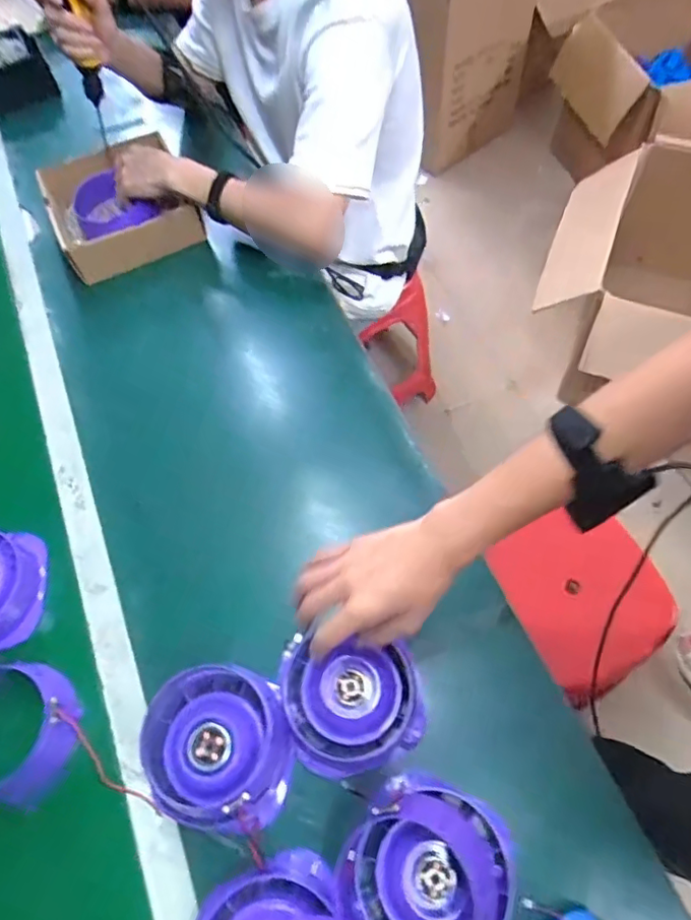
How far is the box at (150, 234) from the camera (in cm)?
88.8
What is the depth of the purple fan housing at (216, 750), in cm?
55.1
